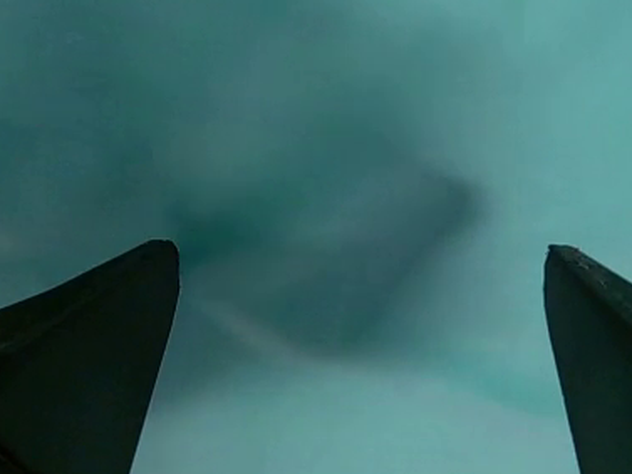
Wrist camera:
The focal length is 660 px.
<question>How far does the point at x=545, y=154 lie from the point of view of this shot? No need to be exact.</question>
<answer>0.17 m.</answer>
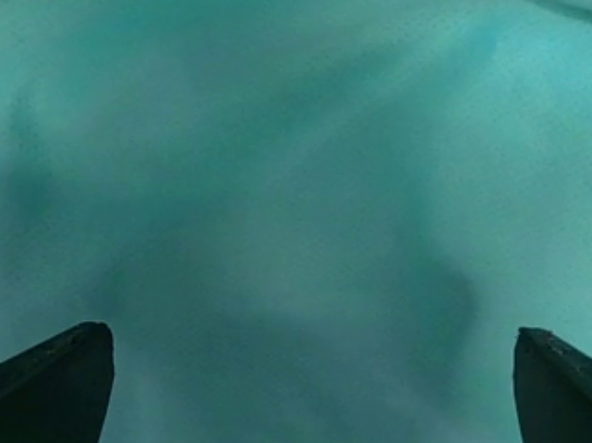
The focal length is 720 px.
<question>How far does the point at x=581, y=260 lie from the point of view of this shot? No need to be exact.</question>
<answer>0.16 m.</answer>
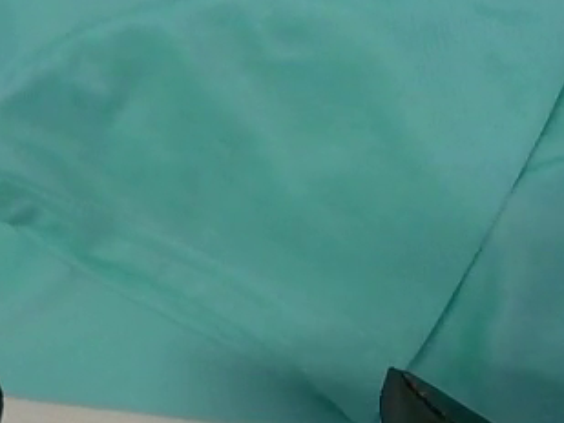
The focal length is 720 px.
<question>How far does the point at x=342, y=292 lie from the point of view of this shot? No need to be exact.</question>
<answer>0.23 m.</answer>
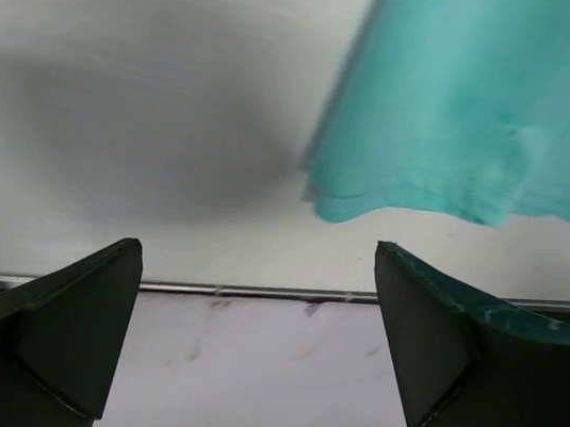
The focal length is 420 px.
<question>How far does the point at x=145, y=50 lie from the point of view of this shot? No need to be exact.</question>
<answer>0.14 m.</answer>
